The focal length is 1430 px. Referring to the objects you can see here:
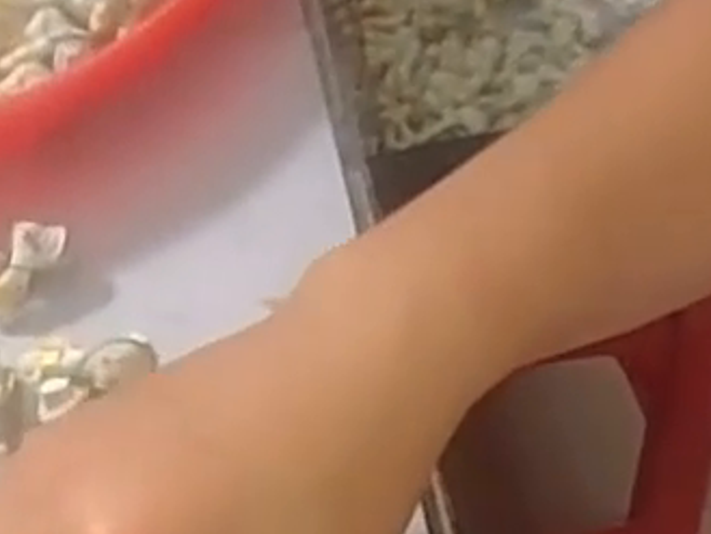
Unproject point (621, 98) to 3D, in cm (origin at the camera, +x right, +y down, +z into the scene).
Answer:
(6.9, -4.4, 37.0)

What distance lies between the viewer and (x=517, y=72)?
74.5cm

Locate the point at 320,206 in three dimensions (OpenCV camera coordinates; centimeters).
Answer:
(-1.0, -1.8, 42.1)

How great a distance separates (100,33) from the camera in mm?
423

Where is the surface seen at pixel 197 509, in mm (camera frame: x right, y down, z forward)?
(-29, 45, 266)

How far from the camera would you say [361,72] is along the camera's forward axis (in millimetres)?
777

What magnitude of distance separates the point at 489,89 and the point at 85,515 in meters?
0.498

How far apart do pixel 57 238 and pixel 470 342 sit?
0.133 meters

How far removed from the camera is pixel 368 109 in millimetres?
744

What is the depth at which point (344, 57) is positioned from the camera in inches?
30.90

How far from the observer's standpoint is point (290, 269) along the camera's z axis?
40.6 cm

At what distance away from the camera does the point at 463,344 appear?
306 mm

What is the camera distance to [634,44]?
38.1cm

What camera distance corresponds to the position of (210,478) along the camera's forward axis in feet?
0.881

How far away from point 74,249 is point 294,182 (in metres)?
0.068
